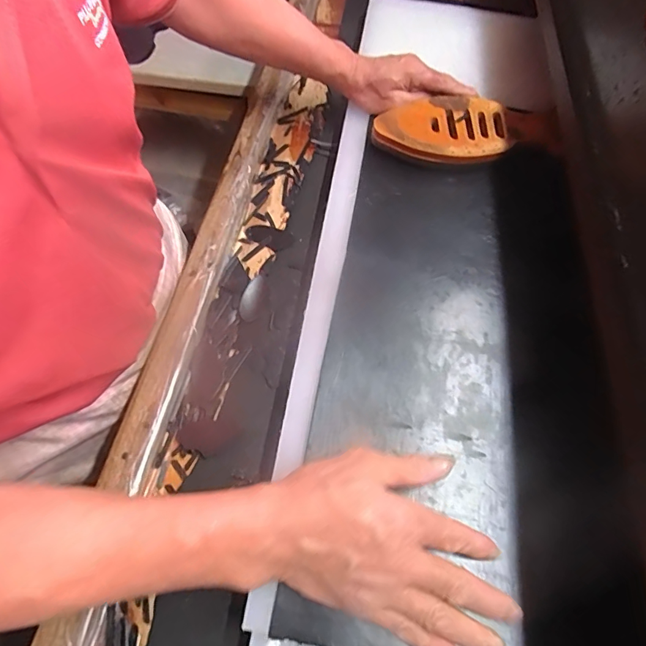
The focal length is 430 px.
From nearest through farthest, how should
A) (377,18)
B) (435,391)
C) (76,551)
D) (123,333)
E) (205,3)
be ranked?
1. (76,551)
2. (123,333)
3. (435,391)
4. (205,3)
5. (377,18)

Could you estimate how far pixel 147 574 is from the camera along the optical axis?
0.826 ft

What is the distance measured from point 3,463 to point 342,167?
1.452ft

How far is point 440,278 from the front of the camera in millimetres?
418

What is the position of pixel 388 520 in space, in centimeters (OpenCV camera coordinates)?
(4.1, 12.3, 26.6)

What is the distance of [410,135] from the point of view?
0.473 metres

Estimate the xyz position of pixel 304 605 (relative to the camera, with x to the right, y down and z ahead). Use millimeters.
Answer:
(-13, 191, 289)

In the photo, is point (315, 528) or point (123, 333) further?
point (123, 333)

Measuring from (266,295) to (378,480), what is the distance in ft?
0.743

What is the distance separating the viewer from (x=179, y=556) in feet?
0.832

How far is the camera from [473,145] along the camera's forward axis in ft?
1.550

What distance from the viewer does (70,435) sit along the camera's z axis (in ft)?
1.307

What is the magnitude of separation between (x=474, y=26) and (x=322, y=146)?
0.344 meters

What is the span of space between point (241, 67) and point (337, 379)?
2.666 ft

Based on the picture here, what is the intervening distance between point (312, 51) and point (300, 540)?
0.481 metres

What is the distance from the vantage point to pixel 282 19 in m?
0.454

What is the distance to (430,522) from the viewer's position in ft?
0.899

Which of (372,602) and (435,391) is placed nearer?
(372,602)

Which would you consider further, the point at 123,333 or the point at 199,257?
the point at 199,257

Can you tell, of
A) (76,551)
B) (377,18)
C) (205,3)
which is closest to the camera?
(76,551)

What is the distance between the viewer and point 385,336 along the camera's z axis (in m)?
0.384

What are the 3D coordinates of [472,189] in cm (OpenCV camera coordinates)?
(16.3, -14.5, 46.7)

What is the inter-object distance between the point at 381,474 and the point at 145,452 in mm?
195
